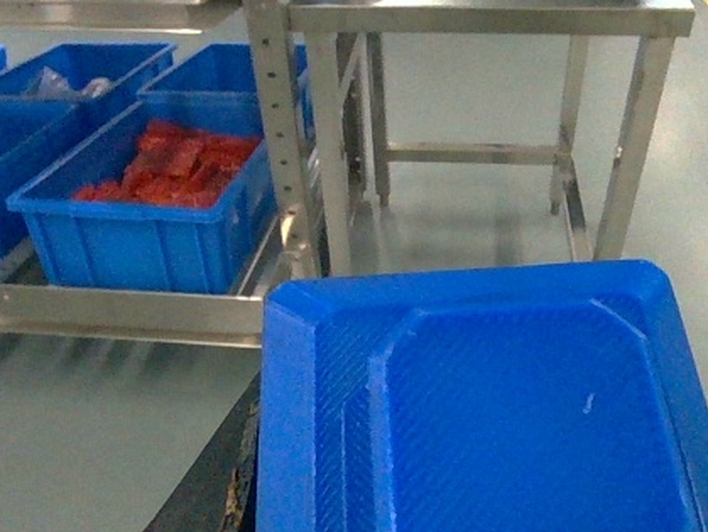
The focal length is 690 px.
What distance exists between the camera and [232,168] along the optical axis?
4.464ft

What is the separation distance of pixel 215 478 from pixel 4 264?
1290mm

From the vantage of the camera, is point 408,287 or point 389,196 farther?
point 389,196

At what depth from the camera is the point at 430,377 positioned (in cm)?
6.7

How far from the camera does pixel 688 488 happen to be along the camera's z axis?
0.208 feet

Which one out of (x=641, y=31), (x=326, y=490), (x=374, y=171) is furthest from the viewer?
(x=374, y=171)

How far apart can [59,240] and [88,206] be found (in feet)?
0.329

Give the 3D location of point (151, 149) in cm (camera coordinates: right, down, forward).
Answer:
(-41.2, -24.0, 141.0)

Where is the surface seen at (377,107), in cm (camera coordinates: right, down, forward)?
(6.0, -39.5, 167.7)

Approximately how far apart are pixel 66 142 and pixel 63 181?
0.272 m

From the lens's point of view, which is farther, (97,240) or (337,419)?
(97,240)

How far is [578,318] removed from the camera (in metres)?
0.068

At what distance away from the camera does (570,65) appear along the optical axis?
153.9 centimetres

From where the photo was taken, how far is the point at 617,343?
0.067 m

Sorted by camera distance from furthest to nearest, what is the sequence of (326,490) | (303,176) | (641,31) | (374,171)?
(374,171) > (303,176) > (641,31) > (326,490)

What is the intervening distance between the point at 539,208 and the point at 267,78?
1.093 meters

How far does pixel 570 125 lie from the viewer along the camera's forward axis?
163.7 cm

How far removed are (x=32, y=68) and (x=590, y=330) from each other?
78.42 inches

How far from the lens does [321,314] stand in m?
0.069

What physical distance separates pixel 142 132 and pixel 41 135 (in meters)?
0.196

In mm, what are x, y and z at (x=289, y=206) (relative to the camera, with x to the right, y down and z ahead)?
(-103, -97, 1124)

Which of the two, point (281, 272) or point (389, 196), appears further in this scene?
point (389, 196)

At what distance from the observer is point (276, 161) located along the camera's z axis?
1.064 metres
